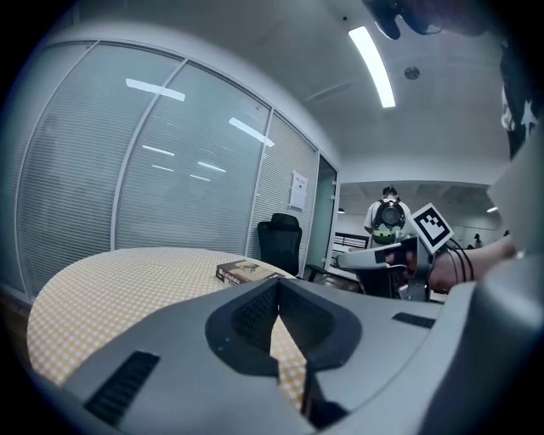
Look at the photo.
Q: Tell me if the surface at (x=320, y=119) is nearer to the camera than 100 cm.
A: no
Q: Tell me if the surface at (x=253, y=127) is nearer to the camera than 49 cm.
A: no
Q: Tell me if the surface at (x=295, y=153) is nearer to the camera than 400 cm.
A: yes
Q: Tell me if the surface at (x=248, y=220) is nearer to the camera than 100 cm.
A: no
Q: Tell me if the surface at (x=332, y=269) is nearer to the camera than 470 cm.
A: yes
